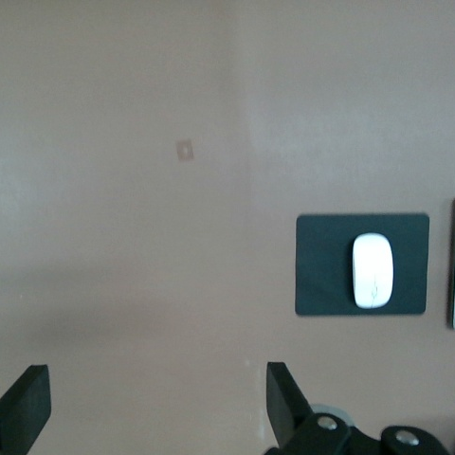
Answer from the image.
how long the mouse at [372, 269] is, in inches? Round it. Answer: 5
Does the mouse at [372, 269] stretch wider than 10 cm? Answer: nope
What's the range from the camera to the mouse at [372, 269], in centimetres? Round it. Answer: 56
